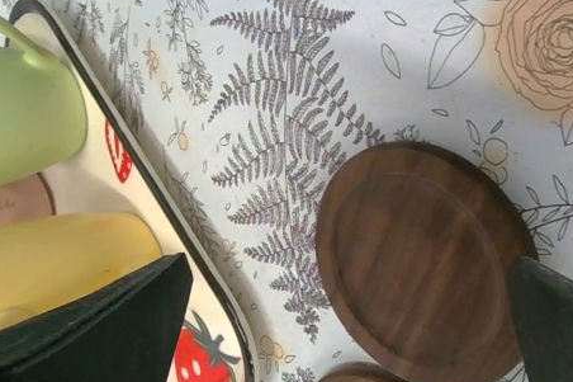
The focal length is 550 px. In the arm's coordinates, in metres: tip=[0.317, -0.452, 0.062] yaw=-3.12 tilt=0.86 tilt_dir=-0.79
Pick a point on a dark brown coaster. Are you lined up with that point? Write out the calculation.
Dark brown coaster: pixel (421, 239)
Spot straight below the gripper: (427, 226)
Gap right in the image ≈ -0.002 m
Gap up in the image ≈ -0.005 m
Image right, in the arm's axes = (cos(yaw), sin(yaw)) = (cos(-3.12), sin(-3.12)) = (-1.000, -0.022)
Image up, in the arm's axes = (-sin(yaw), cos(yaw)) = (0.022, -1.000)
Move = gap right · image right + gap up · image up = -0.002 · (-1.000, -0.022) + (-0.005) · (0.022, -1.000) = (0.002, 0.005) m
New position = tip + move = (0.317, -0.452) + (0.002, 0.005) = (0.319, -0.447) m
Length of the move = √(0.002² + 0.005²) = 0.005 m
Lined up (within 0.02 m)? 0.005 < 0.02, so yes
